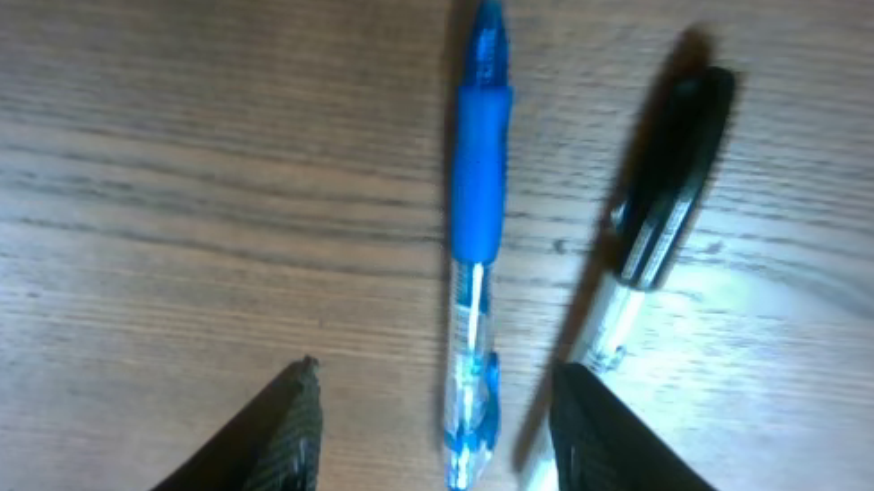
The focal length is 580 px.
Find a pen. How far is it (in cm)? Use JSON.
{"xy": [486, 92], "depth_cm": 11.8}
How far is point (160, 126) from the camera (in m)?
0.13
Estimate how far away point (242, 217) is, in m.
0.14
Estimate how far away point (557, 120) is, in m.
0.13
